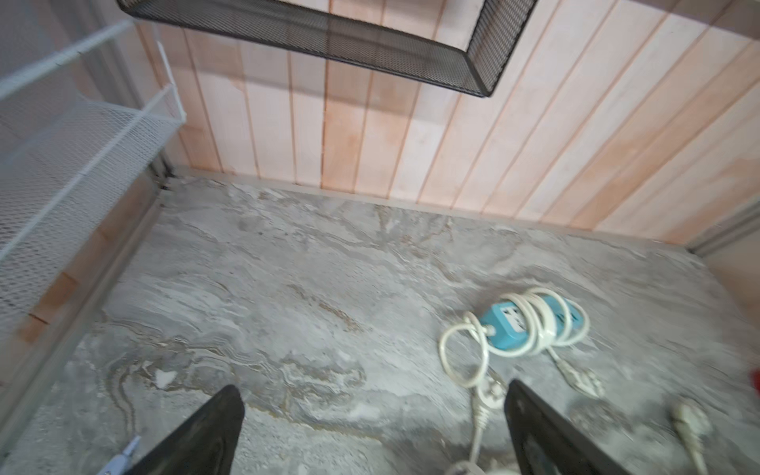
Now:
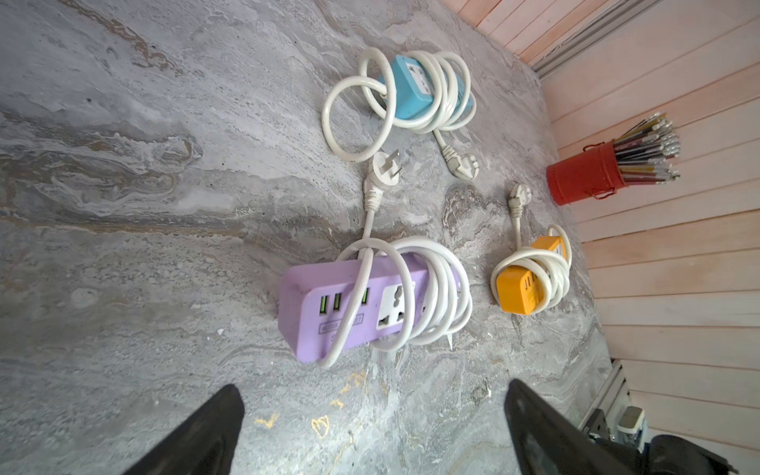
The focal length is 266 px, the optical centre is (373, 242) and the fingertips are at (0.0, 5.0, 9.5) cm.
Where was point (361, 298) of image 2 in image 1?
out of view
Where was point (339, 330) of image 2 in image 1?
out of view
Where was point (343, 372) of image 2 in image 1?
out of view
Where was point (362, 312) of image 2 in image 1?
out of view
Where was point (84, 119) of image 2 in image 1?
[320, 364]
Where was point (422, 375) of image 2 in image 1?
out of view
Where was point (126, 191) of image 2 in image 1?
[329, 404]
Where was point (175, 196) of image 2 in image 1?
[350, 408]
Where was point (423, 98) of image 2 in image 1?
[516, 336]
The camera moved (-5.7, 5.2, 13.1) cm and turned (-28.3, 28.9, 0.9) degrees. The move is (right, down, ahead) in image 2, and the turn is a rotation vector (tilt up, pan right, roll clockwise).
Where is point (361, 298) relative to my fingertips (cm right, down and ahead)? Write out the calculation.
Same point in image 1: out of view, so can't triangulate
Estimated depth ≈ 16.2 cm
Right of the camera ≈ -0.7 cm
Down from the camera ≈ 3.2 cm
Offset = (right, down, depth) − fingertips = (-0.7, 3.2, 16.2) − (0.0, 5.0, 9.5) = (-0.7, -1.8, 6.7) cm
Between the fingers? no
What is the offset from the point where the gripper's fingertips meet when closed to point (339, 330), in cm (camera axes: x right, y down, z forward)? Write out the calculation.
Same point in image 1: out of view, so can't triangulate
Estimated depth ≈ 15.7 cm
Right of the camera ≈ -2.0 cm
Down from the camera ≈ 4.8 cm
Offset = (right, down, depth) − fingertips = (-2.0, 4.8, 15.7) − (0.0, 5.0, 9.5) = (-2.0, -0.2, 6.2) cm
Between the fingers? no
